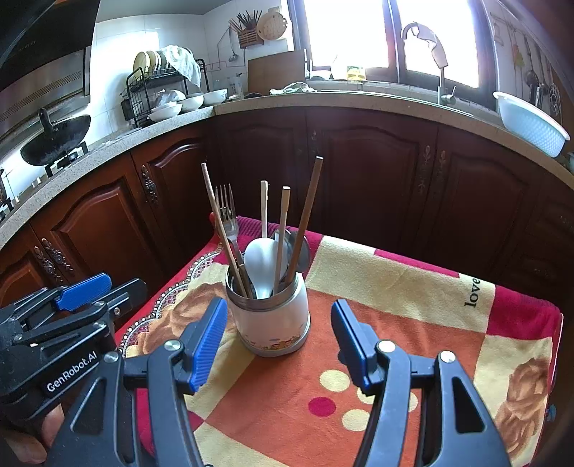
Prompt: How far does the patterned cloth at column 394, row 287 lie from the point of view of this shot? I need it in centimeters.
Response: 31 cm

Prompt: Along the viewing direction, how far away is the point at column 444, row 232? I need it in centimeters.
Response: 57 cm

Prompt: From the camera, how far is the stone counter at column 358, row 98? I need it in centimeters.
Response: 48 cm

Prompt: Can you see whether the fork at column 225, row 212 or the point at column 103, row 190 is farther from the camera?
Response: the point at column 103, row 190

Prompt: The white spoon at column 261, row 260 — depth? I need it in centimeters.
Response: 26 cm

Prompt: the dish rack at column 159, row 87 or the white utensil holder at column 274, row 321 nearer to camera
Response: the white utensil holder

